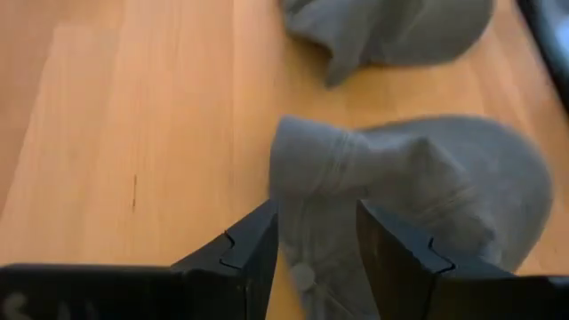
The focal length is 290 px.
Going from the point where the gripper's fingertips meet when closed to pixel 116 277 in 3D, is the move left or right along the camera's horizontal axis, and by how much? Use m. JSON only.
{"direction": "left", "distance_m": 0.030}

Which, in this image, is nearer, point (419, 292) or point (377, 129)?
point (419, 292)

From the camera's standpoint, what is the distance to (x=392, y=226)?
81 mm

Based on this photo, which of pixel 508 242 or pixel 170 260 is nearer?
pixel 170 260

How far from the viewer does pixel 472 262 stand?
0.062 metres

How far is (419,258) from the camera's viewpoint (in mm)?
64

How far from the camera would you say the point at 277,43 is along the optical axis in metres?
0.271

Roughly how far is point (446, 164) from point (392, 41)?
0.139m

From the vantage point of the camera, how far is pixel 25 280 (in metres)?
0.034

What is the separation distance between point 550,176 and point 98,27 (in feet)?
1.418

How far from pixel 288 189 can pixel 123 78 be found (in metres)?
0.160

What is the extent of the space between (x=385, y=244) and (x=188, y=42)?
246 mm

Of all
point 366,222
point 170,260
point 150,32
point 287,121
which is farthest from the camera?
point 150,32

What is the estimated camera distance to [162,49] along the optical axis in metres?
0.246

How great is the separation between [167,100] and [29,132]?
9.5 cm

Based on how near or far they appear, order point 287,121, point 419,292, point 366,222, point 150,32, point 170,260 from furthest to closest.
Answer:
1. point 150,32
2. point 287,121
3. point 170,260
4. point 366,222
5. point 419,292

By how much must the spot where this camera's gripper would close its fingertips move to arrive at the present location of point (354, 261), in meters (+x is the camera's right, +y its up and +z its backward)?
(0.036, -0.048, -0.085)

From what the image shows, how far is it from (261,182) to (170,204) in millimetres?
67

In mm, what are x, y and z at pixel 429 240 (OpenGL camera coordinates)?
(36, -20, -72)

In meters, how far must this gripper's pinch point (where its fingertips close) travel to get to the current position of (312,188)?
0.096

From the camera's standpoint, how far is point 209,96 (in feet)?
0.778

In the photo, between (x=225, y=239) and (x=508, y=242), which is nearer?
(x=225, y=239)

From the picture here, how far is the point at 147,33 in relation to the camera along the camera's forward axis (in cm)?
24.8

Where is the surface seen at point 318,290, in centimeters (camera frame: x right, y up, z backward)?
(2.1, -8.4, -19.0)

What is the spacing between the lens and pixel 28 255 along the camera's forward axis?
17.4cm

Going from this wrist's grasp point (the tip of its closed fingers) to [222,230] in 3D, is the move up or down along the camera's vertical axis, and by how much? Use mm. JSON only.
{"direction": "down", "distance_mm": 28}

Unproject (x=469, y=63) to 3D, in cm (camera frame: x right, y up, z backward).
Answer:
(19.8, 10.8, -30.8)
